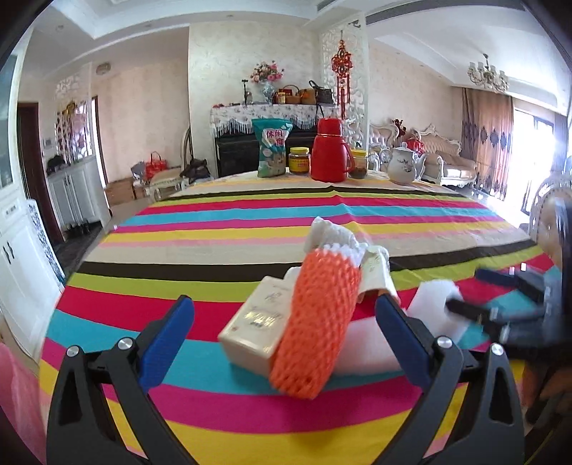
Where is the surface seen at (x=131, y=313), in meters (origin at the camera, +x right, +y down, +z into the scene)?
(-0.221, 0.113, 0.245)

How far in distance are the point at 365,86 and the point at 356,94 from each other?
17.0 cm

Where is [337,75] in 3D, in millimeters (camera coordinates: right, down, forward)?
(652, -1988, 2171)

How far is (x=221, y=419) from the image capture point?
0.141 metres

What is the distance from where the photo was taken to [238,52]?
1.982 metres

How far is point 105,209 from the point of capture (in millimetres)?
2401

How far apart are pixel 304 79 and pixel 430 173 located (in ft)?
8.344

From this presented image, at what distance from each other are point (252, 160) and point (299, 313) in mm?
2278

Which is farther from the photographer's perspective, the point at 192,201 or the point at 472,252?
the point at 192,201

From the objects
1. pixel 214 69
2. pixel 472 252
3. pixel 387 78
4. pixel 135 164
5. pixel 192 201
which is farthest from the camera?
pixel 135 164

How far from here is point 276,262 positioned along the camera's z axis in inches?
14.17

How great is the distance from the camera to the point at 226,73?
6.812 feet

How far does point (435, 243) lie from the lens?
39.1 centimetres

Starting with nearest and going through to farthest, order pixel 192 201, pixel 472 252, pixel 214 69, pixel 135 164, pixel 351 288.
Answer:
1. pixel 351 288
2. pixel 472 252
3. pixel 192 201
4. pixel 214 69
5. pixel 135 164

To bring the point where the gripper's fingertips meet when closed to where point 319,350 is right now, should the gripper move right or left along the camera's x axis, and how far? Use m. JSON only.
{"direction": "right", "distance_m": 0.024}

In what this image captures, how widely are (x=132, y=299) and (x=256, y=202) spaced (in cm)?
40.9

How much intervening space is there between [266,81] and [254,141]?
0.838 meters

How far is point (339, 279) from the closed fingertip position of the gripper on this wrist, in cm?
5.3

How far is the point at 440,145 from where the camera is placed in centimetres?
343.3

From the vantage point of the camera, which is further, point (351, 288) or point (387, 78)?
point (387, 78)

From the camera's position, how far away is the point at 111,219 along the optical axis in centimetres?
251.3

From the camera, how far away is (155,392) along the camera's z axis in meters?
0.152

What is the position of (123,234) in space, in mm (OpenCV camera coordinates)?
(-415, -1, 455)

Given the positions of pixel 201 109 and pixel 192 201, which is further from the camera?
pixel 201 109

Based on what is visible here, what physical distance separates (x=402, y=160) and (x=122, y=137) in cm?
419.9

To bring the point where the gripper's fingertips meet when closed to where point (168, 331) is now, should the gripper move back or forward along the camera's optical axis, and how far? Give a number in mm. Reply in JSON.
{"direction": "back", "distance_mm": 50}

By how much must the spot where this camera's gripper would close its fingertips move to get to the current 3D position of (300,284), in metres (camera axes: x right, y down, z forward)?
(0.012, 0.004, 0.041)
